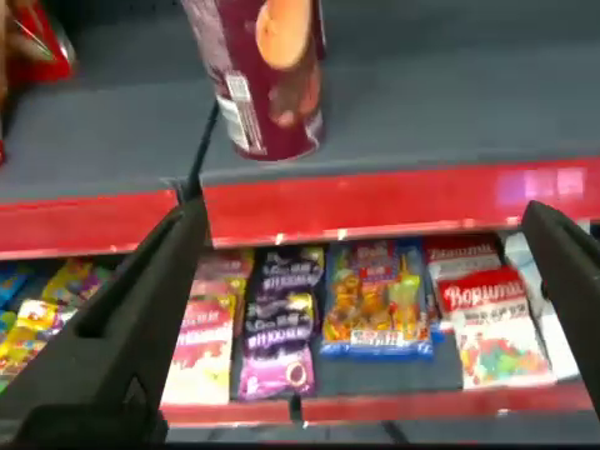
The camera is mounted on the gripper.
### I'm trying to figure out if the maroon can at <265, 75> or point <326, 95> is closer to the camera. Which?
The maroon can at <265, 75>.

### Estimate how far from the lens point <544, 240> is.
Around 10.8 centimeters.

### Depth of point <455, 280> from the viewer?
61.0 centimeters.

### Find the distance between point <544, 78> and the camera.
29.5 centimeters.

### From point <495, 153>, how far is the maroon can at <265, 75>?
~14.6 centimeters

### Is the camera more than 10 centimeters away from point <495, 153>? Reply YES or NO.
YES

